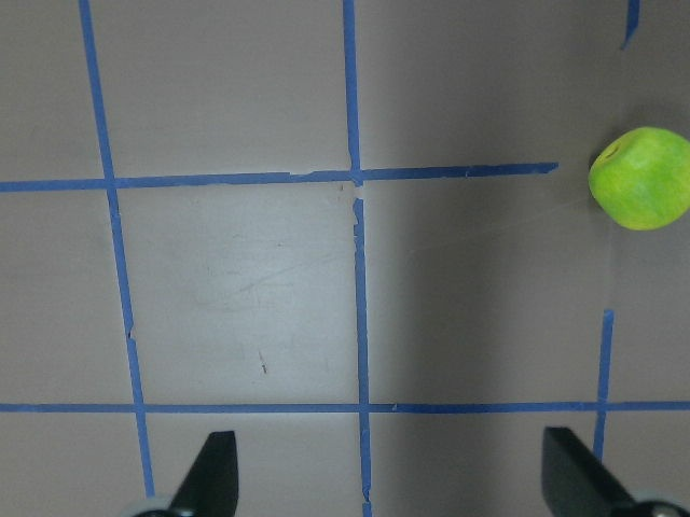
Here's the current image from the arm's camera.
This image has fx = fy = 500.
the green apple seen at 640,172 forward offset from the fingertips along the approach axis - 24.2 centimetres
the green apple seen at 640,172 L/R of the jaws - right
